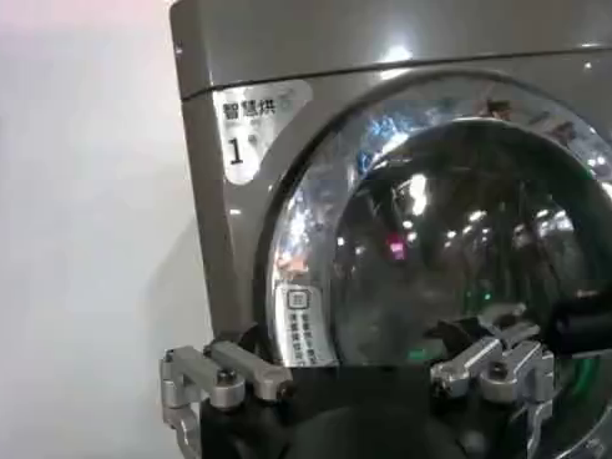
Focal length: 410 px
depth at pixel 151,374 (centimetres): 101.0
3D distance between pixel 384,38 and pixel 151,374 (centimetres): 89.7
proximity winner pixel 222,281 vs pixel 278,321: pixel 278,321
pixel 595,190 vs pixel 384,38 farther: pixel 384,38
